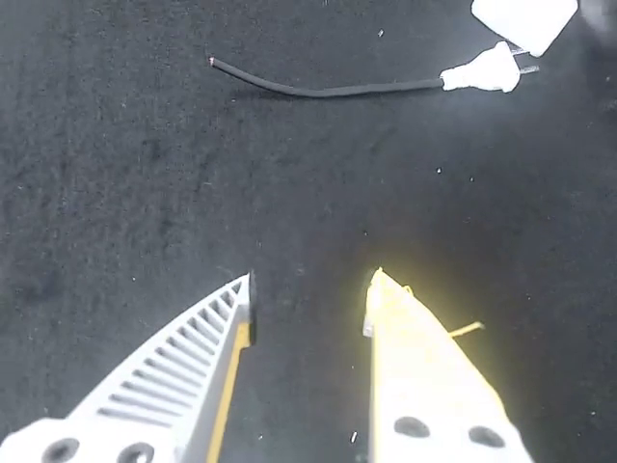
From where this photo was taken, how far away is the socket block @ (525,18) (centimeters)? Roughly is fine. roughly 25 cm
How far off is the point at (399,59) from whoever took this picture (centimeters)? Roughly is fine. roughly 25 cm
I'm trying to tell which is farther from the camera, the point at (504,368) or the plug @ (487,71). the plug @ (487,71)
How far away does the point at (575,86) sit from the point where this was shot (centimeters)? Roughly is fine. roughly 25 cm
